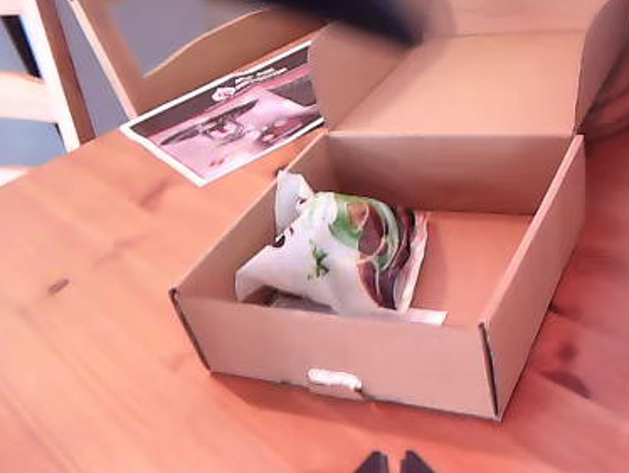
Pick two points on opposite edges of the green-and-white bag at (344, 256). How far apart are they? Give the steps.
Actual span ≈ 9.1 cm
Edge pixels: (275, 238), (418, 277)
Span in the image = sqrt((418 - 275)^2 + (277 - 238)^2) = 148 px
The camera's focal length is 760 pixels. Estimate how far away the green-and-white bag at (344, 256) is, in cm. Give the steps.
Distance from the camera = focal length * actual span / span in the image = 760 * 9.1 / 148 = 46.7 cm
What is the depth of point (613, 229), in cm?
51.7
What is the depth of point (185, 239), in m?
0.624
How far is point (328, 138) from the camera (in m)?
0.559
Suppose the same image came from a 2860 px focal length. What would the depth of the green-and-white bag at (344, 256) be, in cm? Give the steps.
Distance from the camera = focal length * actual span / span in the image = 2860 * 9.1 / 148 = 175.9 cm
